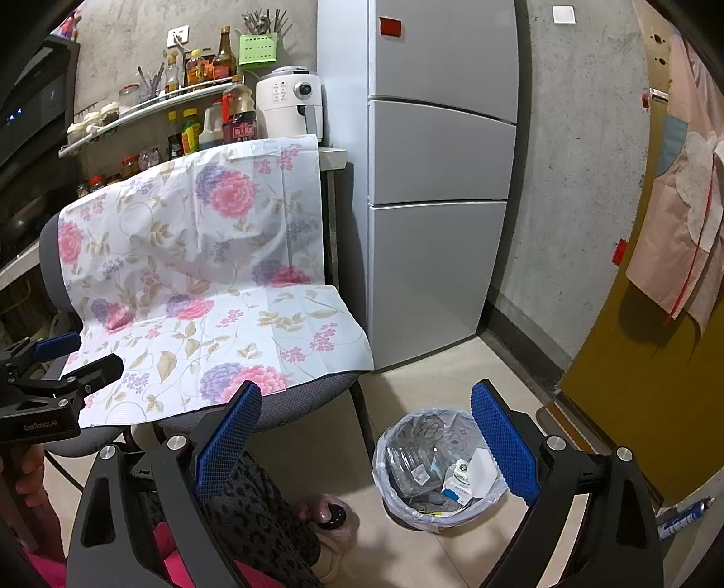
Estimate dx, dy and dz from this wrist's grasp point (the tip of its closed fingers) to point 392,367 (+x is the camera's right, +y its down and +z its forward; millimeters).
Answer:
(104, 188, 906)

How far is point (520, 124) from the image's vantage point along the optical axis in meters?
0.705

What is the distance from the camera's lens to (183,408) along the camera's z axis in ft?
1.151

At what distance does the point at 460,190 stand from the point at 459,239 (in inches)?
6.17

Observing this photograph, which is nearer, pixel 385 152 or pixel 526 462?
pixel 526 462

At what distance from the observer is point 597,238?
597 millimetres

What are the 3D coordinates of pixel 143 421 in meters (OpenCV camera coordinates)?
(-0.362, 0.185, 0.322)

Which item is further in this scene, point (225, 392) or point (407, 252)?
point (407, 252)

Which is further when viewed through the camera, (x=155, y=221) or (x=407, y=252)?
(x=407, y=252)

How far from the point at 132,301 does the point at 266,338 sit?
0.419m

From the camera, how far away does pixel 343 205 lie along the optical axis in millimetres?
816

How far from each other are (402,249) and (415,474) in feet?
1.845

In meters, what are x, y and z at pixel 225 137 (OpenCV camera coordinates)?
(-0.422, -0.521, 0.655)

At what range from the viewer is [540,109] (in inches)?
23.78

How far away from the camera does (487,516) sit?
1.859ft

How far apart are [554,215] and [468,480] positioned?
0.825m

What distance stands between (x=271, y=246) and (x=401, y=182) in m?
0.349

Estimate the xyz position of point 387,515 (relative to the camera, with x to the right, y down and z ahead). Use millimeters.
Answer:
(62, 562, 602)

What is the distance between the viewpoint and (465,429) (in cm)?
57.5

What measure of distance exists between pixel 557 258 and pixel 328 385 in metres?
0.840

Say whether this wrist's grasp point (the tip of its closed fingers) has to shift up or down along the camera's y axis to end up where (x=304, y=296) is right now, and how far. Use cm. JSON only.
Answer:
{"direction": "up", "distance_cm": 6.4}

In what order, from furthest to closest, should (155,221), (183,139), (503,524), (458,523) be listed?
(183,139), (503,524), (155,221), (458,523)

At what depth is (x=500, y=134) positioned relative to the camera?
64.2 cm

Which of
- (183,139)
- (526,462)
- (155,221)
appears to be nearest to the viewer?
(526,462)

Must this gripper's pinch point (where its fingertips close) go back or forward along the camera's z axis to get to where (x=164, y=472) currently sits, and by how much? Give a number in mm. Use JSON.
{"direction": "back", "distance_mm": 77}

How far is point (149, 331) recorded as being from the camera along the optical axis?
1.628ft

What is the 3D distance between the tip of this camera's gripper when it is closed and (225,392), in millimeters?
348
